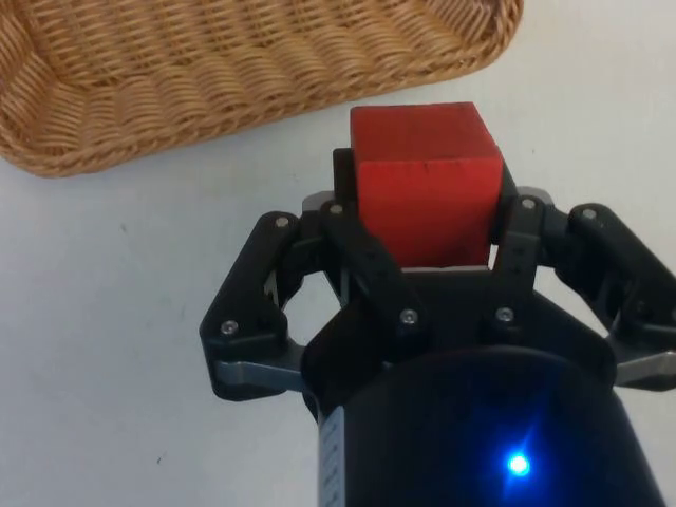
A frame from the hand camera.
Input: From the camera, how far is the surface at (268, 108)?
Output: 35 cm
